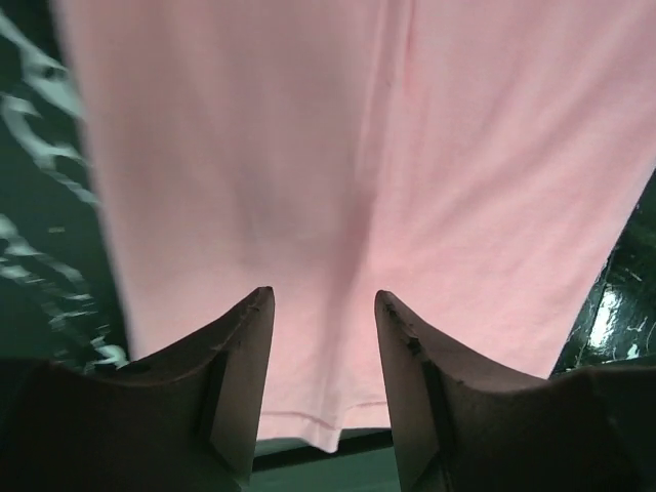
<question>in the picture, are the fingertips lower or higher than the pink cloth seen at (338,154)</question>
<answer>lower</answer>
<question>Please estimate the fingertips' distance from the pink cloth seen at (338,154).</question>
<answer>56 mm</answer>
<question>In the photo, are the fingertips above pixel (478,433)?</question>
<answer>yes</answer>
